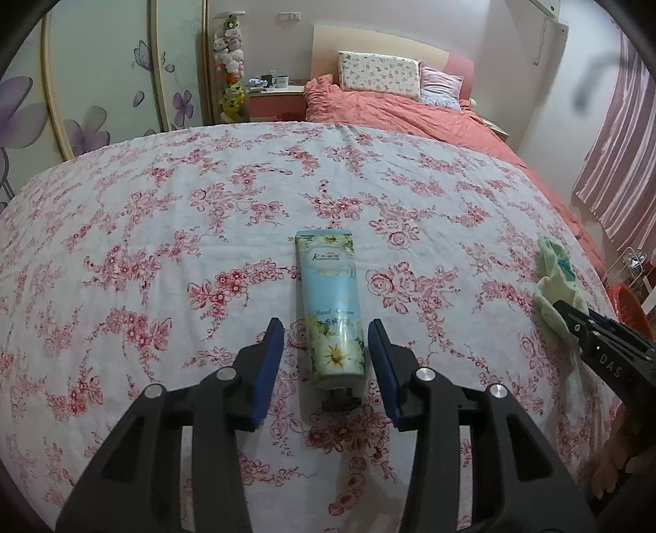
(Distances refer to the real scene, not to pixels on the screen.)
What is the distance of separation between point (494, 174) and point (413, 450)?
1.207 ft

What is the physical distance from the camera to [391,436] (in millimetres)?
97

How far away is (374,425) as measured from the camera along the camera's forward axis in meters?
0.100

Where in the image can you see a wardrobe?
(103,82)

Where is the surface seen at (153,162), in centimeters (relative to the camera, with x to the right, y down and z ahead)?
(-20.9, -12.7, 23.1)

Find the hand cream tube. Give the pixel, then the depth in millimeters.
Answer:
[332, 308], 121 millimeters

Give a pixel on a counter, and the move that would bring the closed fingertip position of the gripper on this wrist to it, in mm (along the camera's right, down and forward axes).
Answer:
[164,246], offset (-116, -50, 23)

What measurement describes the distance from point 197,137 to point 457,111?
2.100m

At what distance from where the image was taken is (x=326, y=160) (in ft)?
0.795

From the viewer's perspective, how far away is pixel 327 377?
0.101 metres

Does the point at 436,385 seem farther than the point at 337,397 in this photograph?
No

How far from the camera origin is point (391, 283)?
153mm

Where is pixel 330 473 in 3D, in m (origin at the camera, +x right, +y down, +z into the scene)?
(0.002, 0.090, 0.084)

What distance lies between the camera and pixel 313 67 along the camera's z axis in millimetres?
1503

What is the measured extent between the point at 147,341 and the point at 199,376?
0.040m

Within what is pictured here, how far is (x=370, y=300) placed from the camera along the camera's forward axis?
144 millimetres

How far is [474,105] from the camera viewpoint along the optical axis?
173.0 cm

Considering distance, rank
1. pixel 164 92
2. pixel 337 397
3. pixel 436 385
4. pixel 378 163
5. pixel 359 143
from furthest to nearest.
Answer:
pixel 164 92
pixel 359 143
pixel 378 163
pixel 337 397
pixel 436 385

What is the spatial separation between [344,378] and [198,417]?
65 millimetres

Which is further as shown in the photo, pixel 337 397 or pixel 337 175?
pixel 337 175
